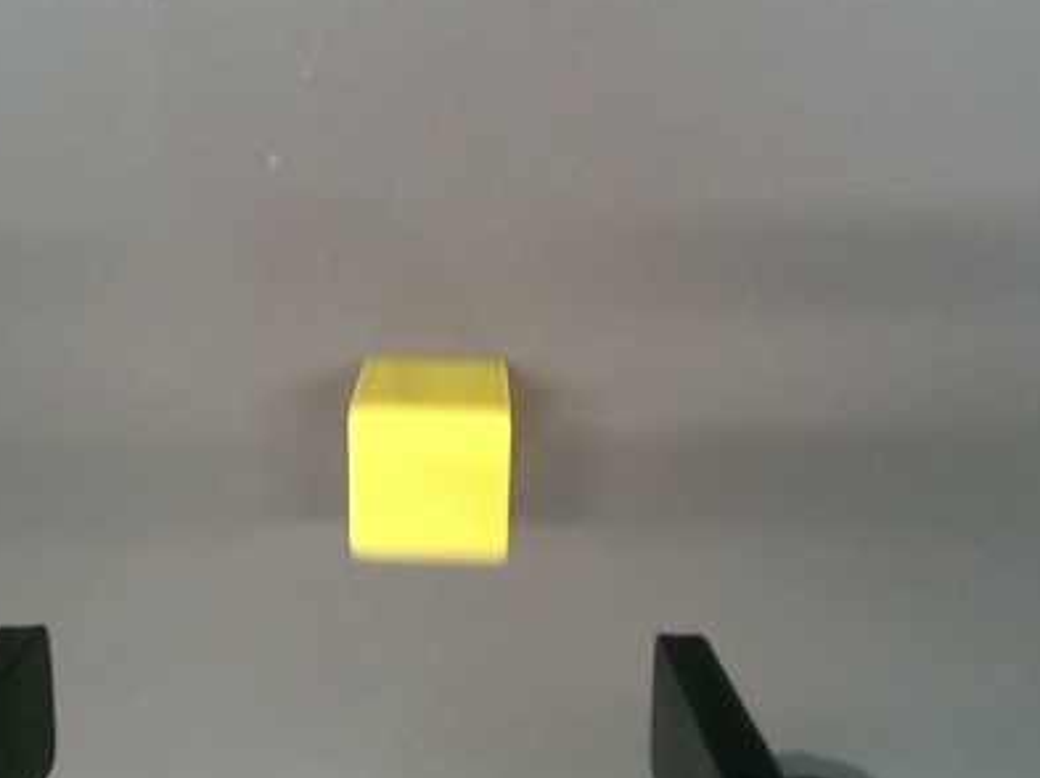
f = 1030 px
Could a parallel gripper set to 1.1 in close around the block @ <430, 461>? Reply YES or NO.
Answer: NO
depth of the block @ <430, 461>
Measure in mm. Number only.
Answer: 310
